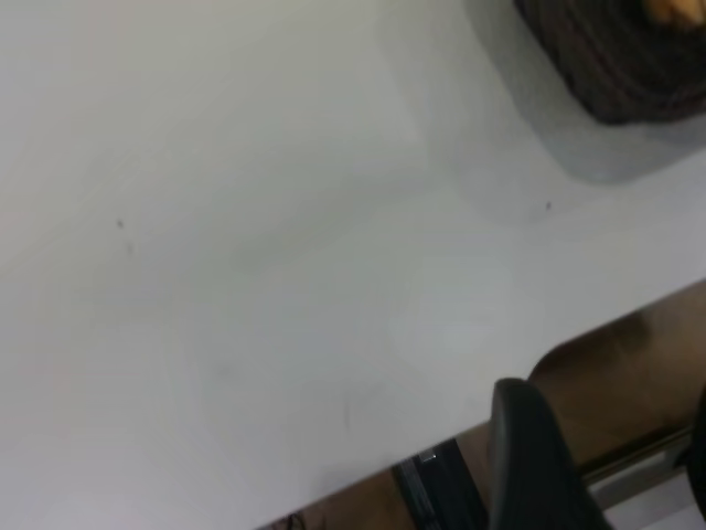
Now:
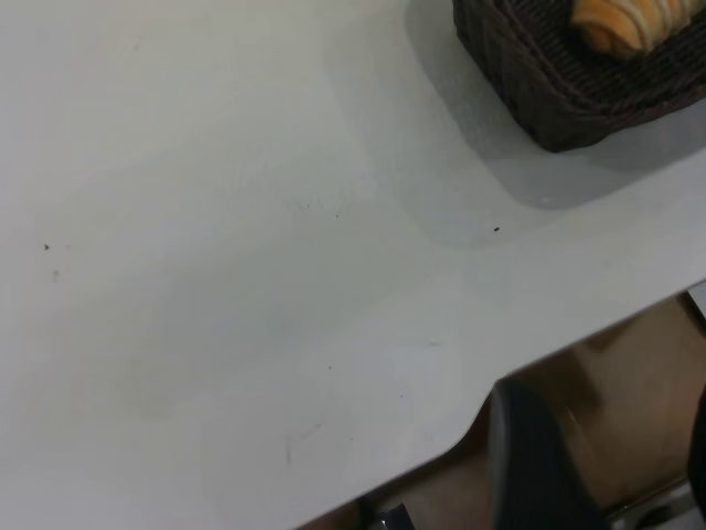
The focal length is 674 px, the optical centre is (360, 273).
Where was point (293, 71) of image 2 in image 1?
[350, 45]
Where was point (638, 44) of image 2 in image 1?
[700, 18]
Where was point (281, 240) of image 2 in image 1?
[341, 217]
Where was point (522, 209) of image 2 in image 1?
[575, 184]
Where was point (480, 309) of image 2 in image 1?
[531, 284]
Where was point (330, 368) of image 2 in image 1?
[388, 339]
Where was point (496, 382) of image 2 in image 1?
[548, 352]
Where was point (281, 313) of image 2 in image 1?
[343, 287]
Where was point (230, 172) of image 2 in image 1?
[291, 151]
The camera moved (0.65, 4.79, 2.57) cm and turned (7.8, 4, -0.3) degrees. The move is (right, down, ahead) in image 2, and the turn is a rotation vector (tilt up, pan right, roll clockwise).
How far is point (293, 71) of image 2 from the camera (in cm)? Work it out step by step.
Match in image 1: (350, 45)
Lens distortion: small
With the camera's turn undone = (350, 45) rotated by (-7.8, -4, 0.3) degrees = (305, 143)
Disparity in y = 143 - 71 = 72 px
Pixels from centre = 143 - 273 = -130 px
Depth = (focal length * move down - pixels from centre * move ahead) / disparity = (674 * 4.79 - (-130) * 2.57) / 72 = (3228.46 - (-334.1)) / 72 = 3562.56 / 72 = 49.5 cm
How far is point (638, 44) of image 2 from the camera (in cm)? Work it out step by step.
Match in image 1: (700, 18)
Lens distortion: small
With the camera's turn undone = (700, 18) rotated by (-7.8, -4, 0.3) degrees = (632, 126)
Disparity in y = 126 - 44 = 82 px
Pixels from centre = 126 - 273 = -147 px
Depth = (focal length * move down - pixels from centre * move ahead) / disparity = (674 * 4.79 - (-147) * 2.57) / 82 = (3228.46 - (-377.79)) / 82 = 3606.25 / 82 = 44.0 cm
